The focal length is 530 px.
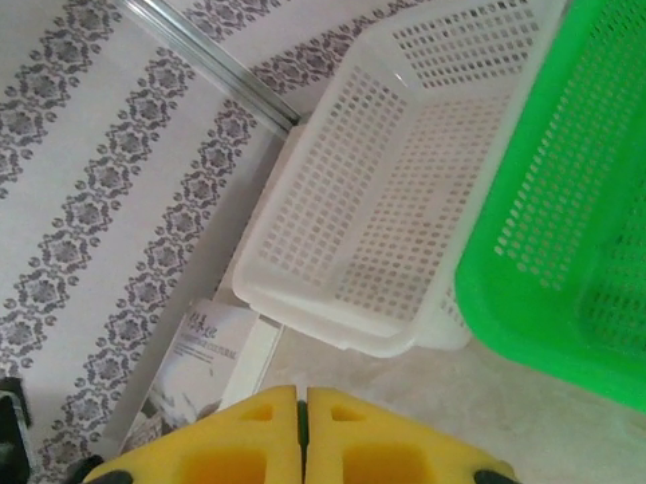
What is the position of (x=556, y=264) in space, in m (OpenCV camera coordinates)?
(0.167, 0.016, 0.387)

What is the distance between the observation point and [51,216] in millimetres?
685

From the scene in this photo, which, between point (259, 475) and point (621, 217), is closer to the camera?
point (259, 475)

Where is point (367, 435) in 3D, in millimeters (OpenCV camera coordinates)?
(6, 27, 75)

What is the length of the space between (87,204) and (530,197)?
583 mm

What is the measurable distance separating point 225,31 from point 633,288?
24.66 inches

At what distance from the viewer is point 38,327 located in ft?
2.230

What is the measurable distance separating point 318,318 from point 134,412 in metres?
0.474

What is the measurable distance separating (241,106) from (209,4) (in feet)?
0.618

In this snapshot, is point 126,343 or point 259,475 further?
point 126,343

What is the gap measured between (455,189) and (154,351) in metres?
0.512

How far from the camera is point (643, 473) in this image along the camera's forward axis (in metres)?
0.320

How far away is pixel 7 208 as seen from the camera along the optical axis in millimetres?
651

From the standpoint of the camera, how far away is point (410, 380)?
0.463m

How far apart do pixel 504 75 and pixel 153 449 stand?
1.789 ft

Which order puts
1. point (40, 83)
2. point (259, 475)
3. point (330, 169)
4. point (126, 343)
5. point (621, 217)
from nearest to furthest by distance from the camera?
point (259, 475), point (621, 217), point (330, 169), point (40, 83), point (126, 343)

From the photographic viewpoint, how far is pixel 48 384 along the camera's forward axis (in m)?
0.691

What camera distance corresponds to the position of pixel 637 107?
1.352ft

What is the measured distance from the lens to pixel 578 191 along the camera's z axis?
1.292ft

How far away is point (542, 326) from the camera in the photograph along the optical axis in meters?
0.363

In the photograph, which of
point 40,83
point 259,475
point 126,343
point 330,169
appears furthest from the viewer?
point 126,343

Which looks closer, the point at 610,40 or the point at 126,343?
the point at 610,40

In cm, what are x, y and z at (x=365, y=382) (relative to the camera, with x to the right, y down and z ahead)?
(3.9, 13.0, 49.7)
